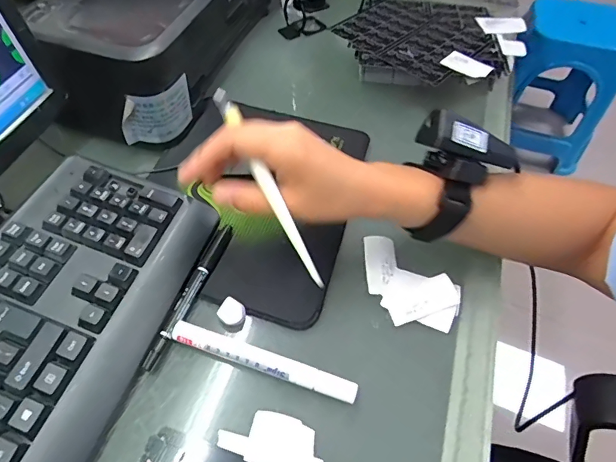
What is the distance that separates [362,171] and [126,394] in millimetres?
240

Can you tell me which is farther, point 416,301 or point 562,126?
point 562,126

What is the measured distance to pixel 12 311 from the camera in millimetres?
309

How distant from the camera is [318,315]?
0.366 m

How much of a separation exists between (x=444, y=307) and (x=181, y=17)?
0.357 m

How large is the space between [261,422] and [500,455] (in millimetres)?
430

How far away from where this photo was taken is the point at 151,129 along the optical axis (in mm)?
433

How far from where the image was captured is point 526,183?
1.209 ft

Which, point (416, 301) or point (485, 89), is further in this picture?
point (485, 89)

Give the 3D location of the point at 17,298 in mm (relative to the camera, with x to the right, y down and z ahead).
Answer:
(-220, 51, 315)

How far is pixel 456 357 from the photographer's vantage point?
0.360 metres

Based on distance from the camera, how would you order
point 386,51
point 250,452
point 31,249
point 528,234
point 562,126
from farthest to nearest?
1. point 562,126
2. point 386,51
3. point 528,234
4. point 31,249
5. point 250,452

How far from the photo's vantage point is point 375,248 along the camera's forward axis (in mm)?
405

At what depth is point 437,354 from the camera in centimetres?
35.8

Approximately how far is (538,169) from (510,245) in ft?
4.817

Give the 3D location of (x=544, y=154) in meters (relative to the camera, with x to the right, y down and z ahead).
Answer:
(0.831, -0.276, 1.590)

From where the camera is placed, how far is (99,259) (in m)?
0.345

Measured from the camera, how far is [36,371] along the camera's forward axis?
293 millimetres

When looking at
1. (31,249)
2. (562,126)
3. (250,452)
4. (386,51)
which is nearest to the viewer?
(250,452)

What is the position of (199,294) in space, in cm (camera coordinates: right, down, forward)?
(-9.3, 5.3, 36.5)

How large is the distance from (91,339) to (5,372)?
0.056 meters

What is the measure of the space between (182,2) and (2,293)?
351 mm

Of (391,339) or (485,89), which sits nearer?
(391,339)
